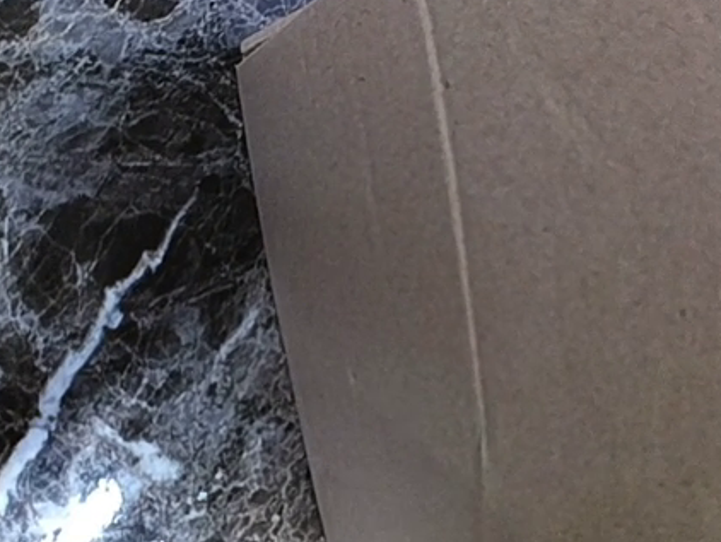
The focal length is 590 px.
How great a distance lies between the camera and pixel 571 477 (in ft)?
0.22

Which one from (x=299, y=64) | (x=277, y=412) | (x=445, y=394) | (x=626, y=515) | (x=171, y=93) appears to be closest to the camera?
(x=626, y=515)

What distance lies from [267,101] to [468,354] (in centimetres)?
8.2

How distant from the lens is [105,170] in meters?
0.13

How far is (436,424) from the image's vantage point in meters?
0.09

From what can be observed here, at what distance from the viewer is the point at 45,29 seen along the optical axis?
0.12 metres

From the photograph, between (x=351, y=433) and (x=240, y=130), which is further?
(x=240, y=130)

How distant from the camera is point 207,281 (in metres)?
0.15

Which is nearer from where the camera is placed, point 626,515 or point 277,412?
point 626,515

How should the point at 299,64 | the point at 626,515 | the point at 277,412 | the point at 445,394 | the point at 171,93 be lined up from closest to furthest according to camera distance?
the point at 626,515, the point at 445,394, the point at 299,64, the point at 171,93, the point at 277,412

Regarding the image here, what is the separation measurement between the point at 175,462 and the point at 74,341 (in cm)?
4.2

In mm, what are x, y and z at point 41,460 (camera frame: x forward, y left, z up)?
(120, 76, -44)

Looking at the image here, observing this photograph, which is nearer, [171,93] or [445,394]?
[445,394]

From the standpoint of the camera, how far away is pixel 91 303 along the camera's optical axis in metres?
0.13

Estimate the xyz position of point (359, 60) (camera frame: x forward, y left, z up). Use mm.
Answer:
(88, 0, 33)

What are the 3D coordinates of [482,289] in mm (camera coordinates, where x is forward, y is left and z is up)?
(76, -16, -2)

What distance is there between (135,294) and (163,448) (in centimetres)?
4.0

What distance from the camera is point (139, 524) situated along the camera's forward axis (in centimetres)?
13.6

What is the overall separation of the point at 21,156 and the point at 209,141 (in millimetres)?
49

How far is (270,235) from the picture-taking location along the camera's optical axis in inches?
5.96

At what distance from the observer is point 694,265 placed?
50 mm

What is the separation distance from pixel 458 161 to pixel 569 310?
0.02 meters

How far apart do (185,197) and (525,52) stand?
0.10 meters
